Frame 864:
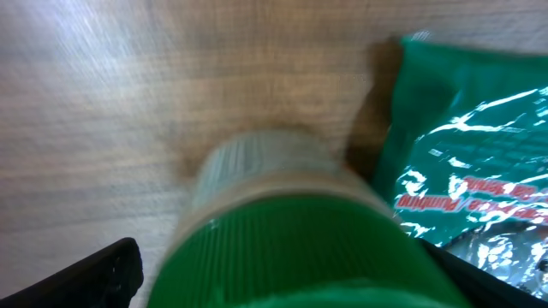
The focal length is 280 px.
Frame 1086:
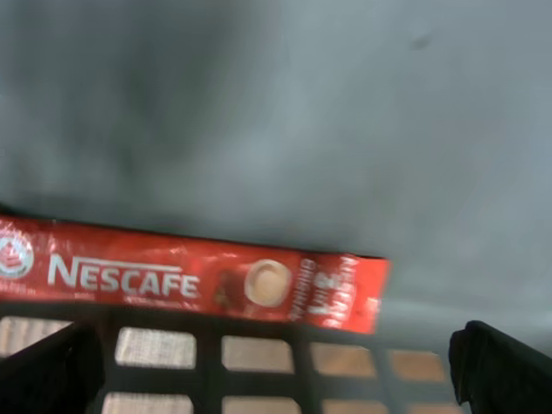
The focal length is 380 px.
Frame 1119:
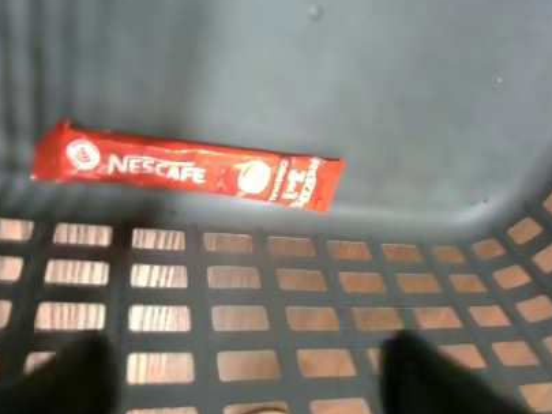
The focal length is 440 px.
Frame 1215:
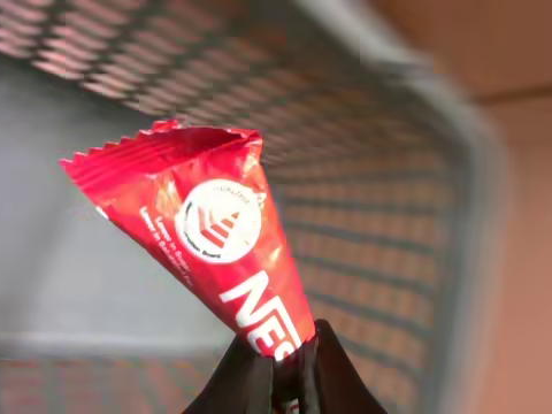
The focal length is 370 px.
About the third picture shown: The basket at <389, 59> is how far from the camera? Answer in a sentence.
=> From the lens, the basket at <389, 59> is about 0.214 m away.
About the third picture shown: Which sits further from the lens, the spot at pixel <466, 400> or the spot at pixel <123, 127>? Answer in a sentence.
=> Of the spot at pixel <123, 127> and the spot at pixel <466, 400>, the one farther from the camera is the spot at pixel <123, 127>.
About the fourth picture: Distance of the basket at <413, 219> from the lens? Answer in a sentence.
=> Relative to the camera, the basket at <413, 219> sits at a depth of 0.353 m.
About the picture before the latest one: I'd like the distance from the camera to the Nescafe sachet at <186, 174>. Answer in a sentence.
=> The distance from the camera to the Nescafe sachet at <186, 174> is 0.224 m.
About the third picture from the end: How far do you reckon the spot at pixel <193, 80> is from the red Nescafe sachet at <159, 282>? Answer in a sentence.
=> Going straight from the spot at pixel <193, 80> to the red Nescafe sachet at <159, 282> covers 0.067 m.
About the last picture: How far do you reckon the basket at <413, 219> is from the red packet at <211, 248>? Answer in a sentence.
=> The basket at <413, 219> and the red packet at <211, 248> sit about 0.319 m from each other.
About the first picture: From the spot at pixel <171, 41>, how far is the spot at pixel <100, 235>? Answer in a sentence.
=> From the spot at pixel <171, 41> to the spot at pixel <100, 235> it is 0.093 m.
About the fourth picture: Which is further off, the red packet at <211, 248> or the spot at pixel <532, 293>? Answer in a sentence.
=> Of the pair the red packet at <211, 248> and the spot at pixel <532, 293>, the one farther out is the spot at pixel <532, 293>.
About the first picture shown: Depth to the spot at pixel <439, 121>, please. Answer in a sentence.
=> The spot at pixel <439, 121> appears at a camera distance of 0.100 m.
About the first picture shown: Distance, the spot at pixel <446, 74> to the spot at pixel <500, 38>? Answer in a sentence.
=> From the spot at pixel <446, 74> to the spot at pixel <500, 38> it is 0.037 m.
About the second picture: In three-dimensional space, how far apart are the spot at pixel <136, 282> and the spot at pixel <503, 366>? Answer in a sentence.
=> The vector from the spot at pixel <136, 282> to the spot at pixel <503, 366> has a length of 0.107 m.
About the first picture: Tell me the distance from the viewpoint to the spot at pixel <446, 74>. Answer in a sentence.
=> Along the camera's viewing axis, the spot at pixel <446, 74> is 0.099 m out.
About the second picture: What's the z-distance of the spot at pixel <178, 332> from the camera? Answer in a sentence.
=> The estimated depth of the spot at pixel <178, 332> from the camera is 0.134 m.
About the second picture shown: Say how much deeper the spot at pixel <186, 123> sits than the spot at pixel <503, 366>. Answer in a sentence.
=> The spot at pixel <186, 123> is more remote from the camera than the spot at pixel <503, 366> by 0.038 m.
